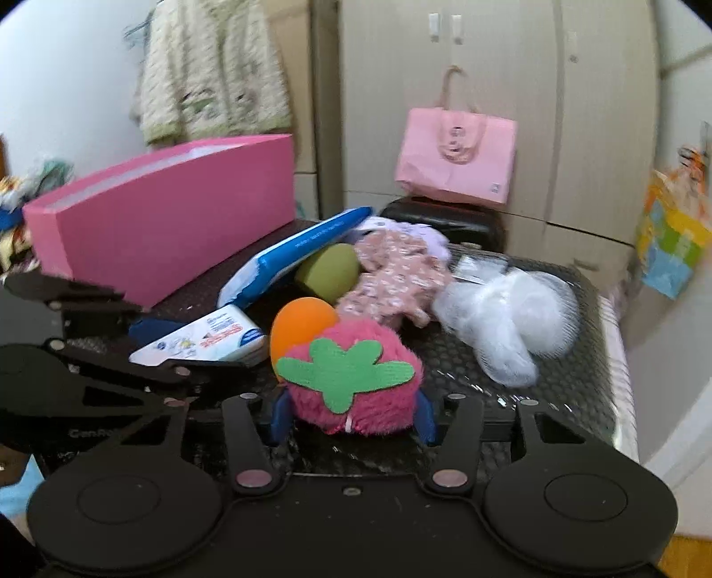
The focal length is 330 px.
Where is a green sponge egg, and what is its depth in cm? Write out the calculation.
Position in the image: (329, 274)
Edges: (315, 253), (348, 291)
Size in pixels = sqrt((348 - 315)**2 + (291 - 253)**2) = 50 px
True size ~ 3.5 cm
Depth = focal length * true size / size in pixels = 330 * 3.5 / 50 = 23.1 cm
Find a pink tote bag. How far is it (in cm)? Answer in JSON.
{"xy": [456, 155], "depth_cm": 81.3}
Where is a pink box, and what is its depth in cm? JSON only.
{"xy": [139, 227], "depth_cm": 21.9}
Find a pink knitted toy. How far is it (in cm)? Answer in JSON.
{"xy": [386, 410], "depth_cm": 12.0}
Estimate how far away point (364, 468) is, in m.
0.14
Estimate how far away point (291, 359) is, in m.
0.13
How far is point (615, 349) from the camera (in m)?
0.21
